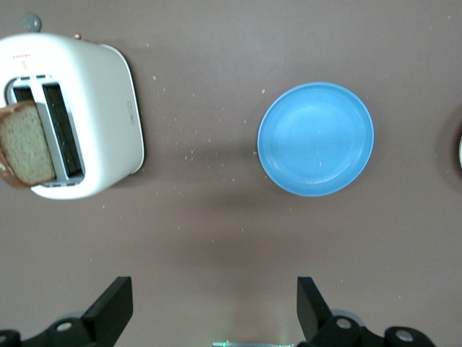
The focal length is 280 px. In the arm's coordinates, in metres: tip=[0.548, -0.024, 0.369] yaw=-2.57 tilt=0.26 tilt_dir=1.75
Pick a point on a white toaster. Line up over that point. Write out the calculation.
White toaster: at (101, 108)
Spot straight below the gripper: (248, 144)
Offset right in the picture: about -0.200 m
Offset up in the picture: about 0.080 m
Picture right, in the arm's axes = (cos(yaw), sin(yaw)) = (cos(-2.57), sin(-2.57)) = (-0.841, -0.541)
Picture up, in the arm's axes = (-sin(yaw), cos(yaw)) = (0.541, -0.841)
Move = offset right * picture right + offset up * picture up = -0.200 * (-0.841, -0.541) + 0.080 * (0.541, -0.841) = (0.211, 0.041) m
Goal = tip + move = (0.548, -0.024) + (0.211, 0.041) = (0.759, 0.017) m
Distance to move = sqrt(0.211^2 + 0.041^2) = 0.215 m
Lined up to begin with (within 0.02 m)? 0.215 >= 0.02, so no
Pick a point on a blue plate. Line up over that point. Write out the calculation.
Blue plate: at (315, 139)
Spot straight below the gripper: (248, 144)
Offset right in the picture: about 0.122 m
Offset up in the picture: about 0.010 m
Picture right, in the arm's axes = (cos(yaw), sin(yaw)) = (cos(-2.57), sin(-2.57)) = (-0.841, -0.541)
Picture up, in the arm's axes = (-sin(yaw), cos(yaw)) = (0.541, -0.841)
Move = offset right * picture right + offset up * picture up = 0.122 * (-0.841, -0.541) + 0.010 * (0.541, -0.841) = (-0.097, -0.074) m
Goal = tip + move = (0.548, -0.024) + (-0.097, -0.074) = (0.451, -0.098) m
Distance to move = sqrt((-0.097)^2 + (-0.074)^2) = 0.122 m
Lined up to begin with (within 0.02 m)? 0.122 >= 0.02, so no
